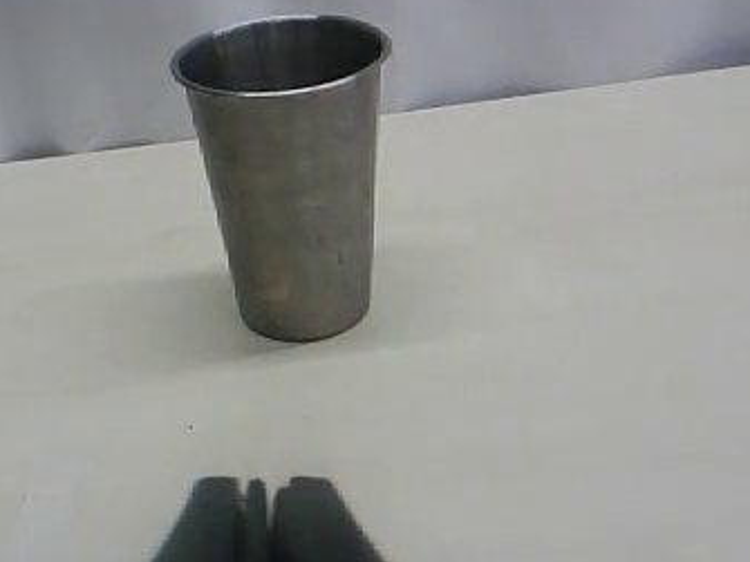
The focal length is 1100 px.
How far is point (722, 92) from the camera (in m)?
0.65
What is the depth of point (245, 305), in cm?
49.1
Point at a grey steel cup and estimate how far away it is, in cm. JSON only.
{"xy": [287, 195], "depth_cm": 43.9}
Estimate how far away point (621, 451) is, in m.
0.40
